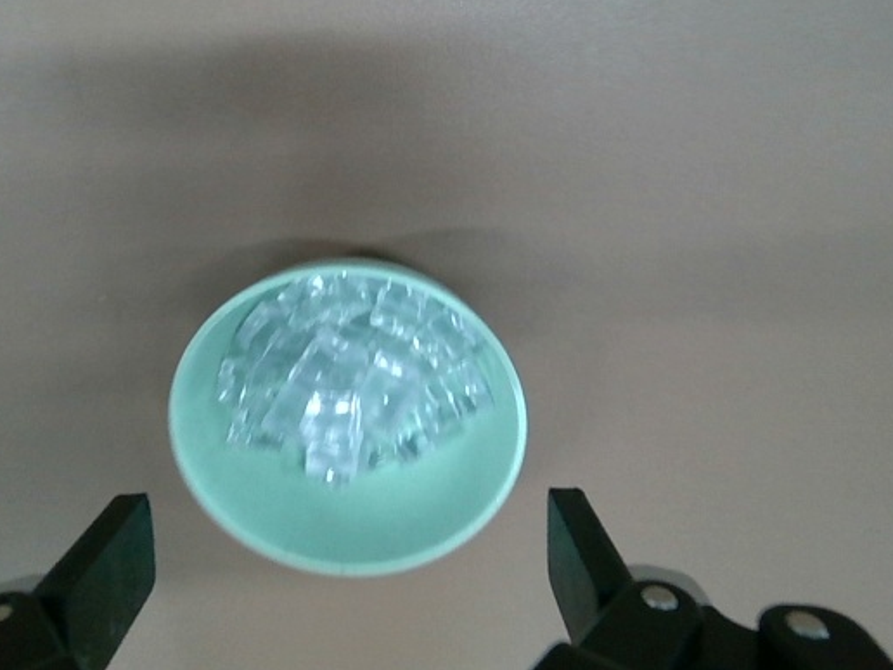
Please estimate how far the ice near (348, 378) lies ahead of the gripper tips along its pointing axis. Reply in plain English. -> The axial distance from the jaws to the ice near (348, 378) is 11.3 cm.
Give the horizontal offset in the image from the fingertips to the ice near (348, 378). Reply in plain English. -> Taken left-right from the claw, the ice near (348, 378) is located 0.7 cm left.
